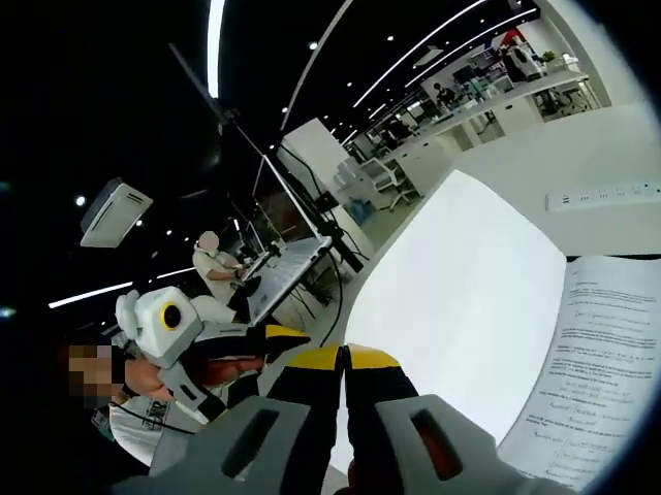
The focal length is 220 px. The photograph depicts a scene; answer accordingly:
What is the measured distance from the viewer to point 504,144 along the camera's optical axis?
54.9 centimetres

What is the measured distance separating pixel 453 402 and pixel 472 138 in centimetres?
328.8

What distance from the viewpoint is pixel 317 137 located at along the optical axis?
4.30 meters

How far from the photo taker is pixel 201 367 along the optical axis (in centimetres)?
18.2

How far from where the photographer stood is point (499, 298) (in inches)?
8.41

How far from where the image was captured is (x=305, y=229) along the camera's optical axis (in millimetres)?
523

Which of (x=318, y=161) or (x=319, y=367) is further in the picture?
(x=318, y=161)

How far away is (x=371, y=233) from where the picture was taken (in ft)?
10.32

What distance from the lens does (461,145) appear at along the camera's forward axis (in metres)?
2.27

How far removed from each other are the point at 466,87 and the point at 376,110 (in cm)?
246.2

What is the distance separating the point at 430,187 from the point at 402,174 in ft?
1.94

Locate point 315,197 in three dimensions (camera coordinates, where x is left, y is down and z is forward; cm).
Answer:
(51.6, -121.0, 468.7)

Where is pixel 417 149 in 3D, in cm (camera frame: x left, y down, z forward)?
(-95.1, -125.0, 230.6)

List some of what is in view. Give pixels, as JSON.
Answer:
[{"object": "lifted page", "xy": [466, 288]}, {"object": "person", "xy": [213, 263]}]

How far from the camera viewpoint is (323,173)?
4.24 metres

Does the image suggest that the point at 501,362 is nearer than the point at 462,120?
Yes

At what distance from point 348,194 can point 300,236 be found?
3.77 m

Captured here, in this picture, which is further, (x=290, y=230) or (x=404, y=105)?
(x=404, y=105)
